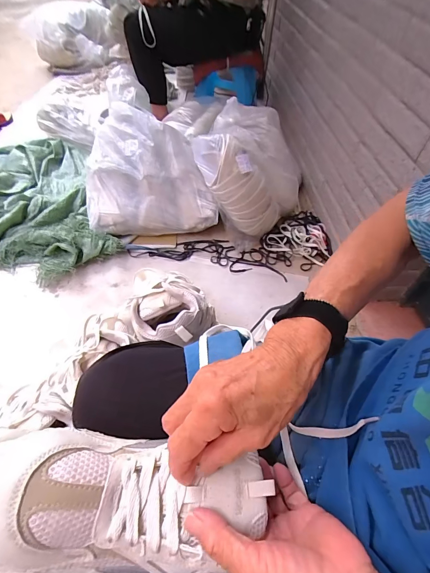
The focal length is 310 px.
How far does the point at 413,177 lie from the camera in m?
0.62

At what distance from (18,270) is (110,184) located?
379 mm

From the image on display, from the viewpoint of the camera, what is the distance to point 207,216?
104.1 cm

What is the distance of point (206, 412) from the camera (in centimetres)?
19.3

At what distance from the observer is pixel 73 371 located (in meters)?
0.53

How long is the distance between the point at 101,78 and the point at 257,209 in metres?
1.74

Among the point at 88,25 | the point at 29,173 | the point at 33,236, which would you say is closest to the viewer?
the point at 33,236

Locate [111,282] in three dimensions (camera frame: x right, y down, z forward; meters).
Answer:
(-0.302, -0.010, 0.964)

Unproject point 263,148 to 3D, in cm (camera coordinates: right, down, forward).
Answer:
(17.4, -46.0, 103.1)

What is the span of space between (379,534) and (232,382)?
174 millimetres

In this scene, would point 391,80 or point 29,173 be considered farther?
point 29,173

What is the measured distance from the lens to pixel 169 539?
0.685 ft

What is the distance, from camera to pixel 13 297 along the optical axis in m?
0.93

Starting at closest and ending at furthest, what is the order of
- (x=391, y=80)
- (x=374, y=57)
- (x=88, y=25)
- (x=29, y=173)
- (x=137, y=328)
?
(x=137, y=328) < (x=391, y=80) < (x=374, y=57) < (x=29, y=173) < (x=88, y=25)

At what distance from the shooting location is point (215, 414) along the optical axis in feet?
0.64

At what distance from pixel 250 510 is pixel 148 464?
0.275 feet

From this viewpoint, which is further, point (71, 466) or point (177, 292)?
point (177, 292)

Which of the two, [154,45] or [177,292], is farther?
[154,45]

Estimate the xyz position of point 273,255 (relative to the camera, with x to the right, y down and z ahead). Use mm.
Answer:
(208, -104, 1031)

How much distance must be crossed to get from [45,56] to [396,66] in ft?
7.87

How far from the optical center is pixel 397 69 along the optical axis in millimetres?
679

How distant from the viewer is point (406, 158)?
25.17 inches

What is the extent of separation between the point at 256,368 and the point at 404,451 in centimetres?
12.6
